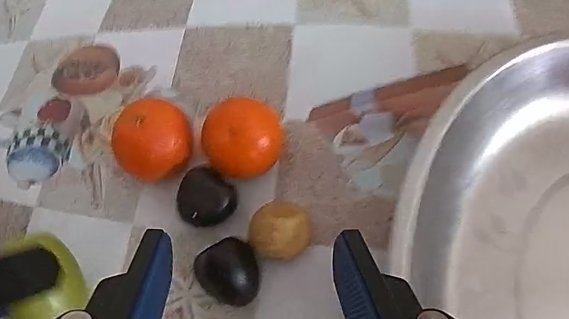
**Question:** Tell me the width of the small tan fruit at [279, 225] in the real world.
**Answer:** approx. 2.5cm

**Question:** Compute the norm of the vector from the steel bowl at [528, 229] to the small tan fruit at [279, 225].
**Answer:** approx. 11.3cm

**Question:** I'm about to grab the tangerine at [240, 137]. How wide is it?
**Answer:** approx. 3.6cm

